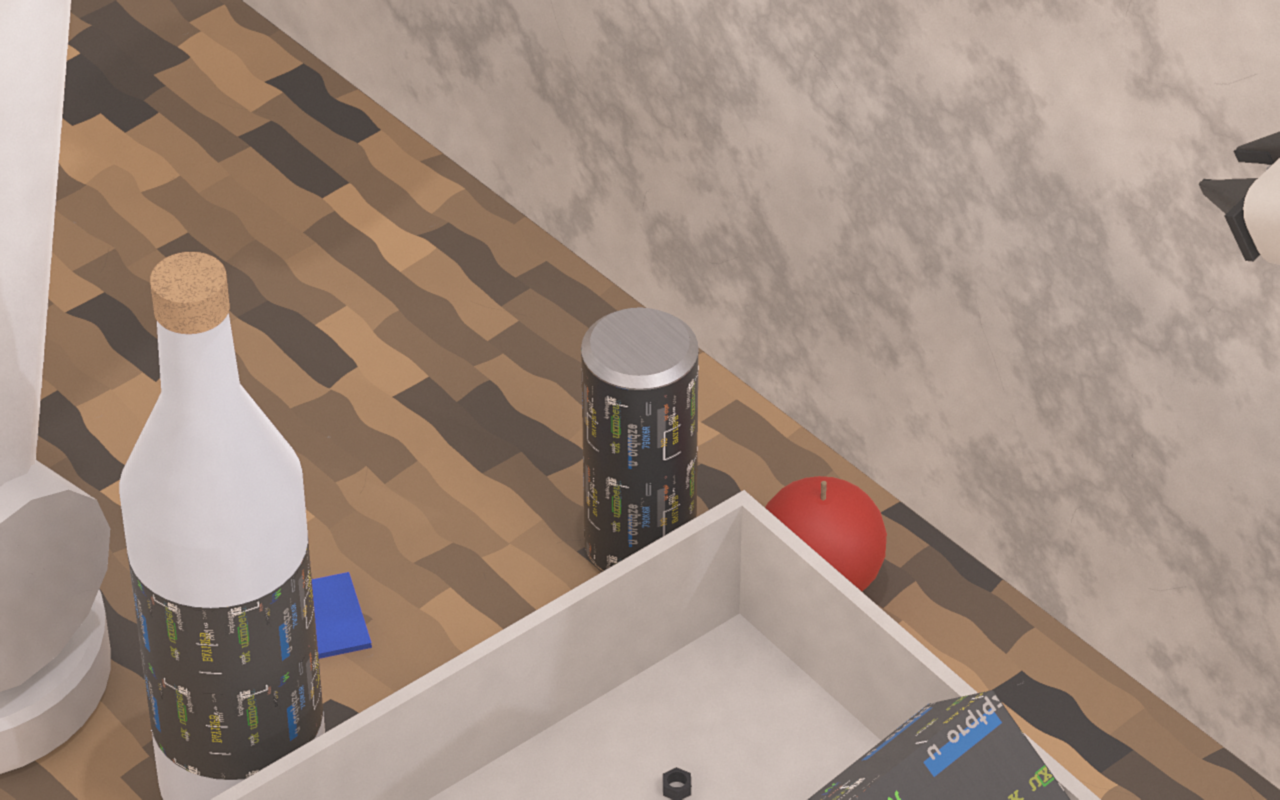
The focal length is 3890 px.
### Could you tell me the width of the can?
Approximately 0.05m

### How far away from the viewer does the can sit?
Approximately 1.76m

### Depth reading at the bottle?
Approximately 1.60m

